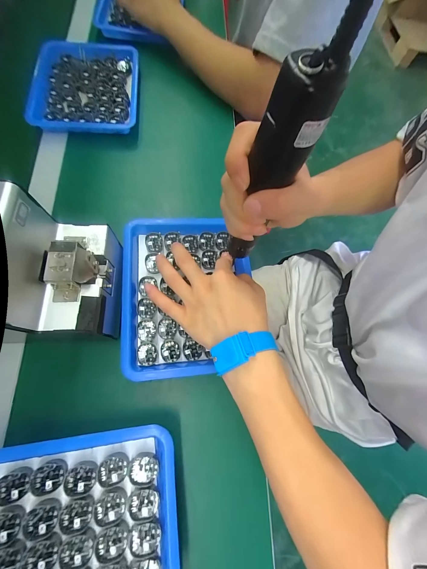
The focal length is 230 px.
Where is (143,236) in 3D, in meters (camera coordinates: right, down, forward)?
(-0.103, -0.071, 0.345)

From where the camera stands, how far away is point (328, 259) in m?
0.419

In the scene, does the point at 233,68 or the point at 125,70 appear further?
the point at 125,70

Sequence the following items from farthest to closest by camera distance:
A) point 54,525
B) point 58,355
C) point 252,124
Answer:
point 58,355 > point 54,525 > point 252,124

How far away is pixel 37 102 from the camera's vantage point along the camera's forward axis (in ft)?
1.303

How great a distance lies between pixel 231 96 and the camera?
0.448m

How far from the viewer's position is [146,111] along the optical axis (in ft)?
1.383

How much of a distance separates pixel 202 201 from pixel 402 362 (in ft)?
1.186

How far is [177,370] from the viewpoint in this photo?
279 millimetres

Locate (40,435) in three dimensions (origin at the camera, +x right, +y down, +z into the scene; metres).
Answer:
(-0.186, 0.162, 0.252)

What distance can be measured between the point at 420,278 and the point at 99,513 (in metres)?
0.370

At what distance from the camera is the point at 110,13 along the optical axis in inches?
20.74

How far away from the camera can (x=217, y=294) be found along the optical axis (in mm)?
251

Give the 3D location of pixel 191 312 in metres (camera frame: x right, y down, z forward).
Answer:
(-0.024, 0.031, 0.262)

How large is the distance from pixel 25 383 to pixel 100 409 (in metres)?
0.086

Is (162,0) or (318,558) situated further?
(162,0)

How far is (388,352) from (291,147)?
0.735ft

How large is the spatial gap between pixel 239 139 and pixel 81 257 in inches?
7.41

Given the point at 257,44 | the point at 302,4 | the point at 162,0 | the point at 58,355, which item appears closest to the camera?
the point at 58,355

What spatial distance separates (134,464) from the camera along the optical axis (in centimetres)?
23.4

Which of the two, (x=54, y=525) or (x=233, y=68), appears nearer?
(x=54, y=525)

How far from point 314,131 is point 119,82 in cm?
48.6

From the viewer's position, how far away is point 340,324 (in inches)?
13.97
